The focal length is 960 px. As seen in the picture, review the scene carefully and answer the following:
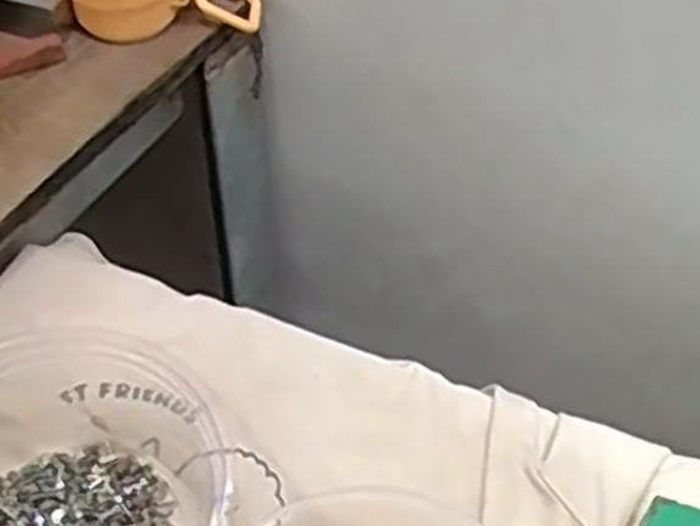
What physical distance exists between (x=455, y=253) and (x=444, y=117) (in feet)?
0.36

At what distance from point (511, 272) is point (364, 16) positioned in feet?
0.67

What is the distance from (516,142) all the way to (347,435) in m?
0.23

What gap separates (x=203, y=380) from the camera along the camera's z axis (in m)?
0.44

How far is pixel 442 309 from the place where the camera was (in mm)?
711

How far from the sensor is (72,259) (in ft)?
1.67

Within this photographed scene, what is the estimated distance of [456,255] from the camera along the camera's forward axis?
668 millimetres

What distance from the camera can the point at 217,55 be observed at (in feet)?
1.84

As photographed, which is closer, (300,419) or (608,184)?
(300,419)

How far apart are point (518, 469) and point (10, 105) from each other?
32.9 centimetres

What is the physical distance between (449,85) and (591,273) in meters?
0.15

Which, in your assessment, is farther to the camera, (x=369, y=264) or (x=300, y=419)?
(x=369, y=264)

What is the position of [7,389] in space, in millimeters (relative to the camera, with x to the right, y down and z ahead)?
(-155, 57, 437)

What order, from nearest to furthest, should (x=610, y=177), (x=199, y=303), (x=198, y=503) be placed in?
1. (x=198, y=503)
2. (x=199, y=303)
3. (x=610, y=177)

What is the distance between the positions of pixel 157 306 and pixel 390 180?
0.746ft

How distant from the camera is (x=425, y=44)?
56.8 centimetres

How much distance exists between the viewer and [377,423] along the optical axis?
0.43 metres

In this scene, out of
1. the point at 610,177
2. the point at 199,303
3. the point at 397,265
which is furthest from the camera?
the point at 397,265

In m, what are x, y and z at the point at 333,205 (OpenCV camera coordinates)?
(-0.012, -0.041, 0.686)

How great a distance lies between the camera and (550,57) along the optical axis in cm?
52.1

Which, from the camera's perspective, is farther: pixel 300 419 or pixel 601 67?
pixel 601 67

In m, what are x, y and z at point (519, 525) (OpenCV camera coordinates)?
(0.069, 0.106, 0.394)

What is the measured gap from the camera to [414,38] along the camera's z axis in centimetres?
56.9
